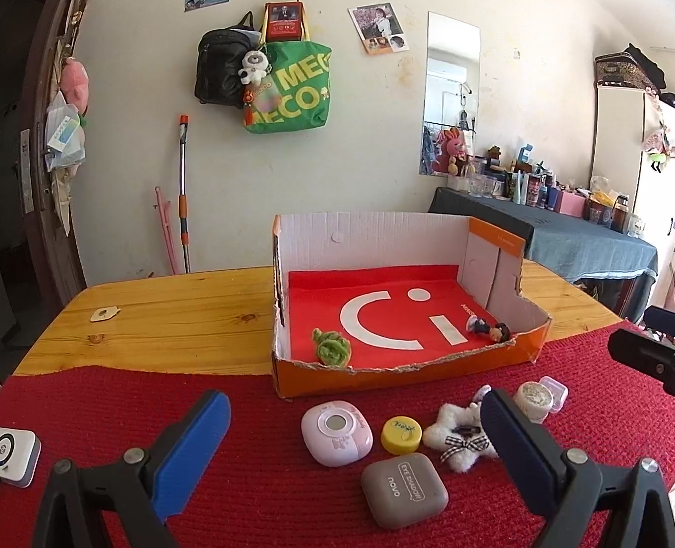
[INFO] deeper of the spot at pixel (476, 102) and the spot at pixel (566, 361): spot at pixel (476, 102)
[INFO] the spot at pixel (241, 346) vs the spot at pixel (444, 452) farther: spot at pixel (241, 346)
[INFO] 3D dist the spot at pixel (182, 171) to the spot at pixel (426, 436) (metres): 1.30
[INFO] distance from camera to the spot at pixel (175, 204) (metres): 1.22
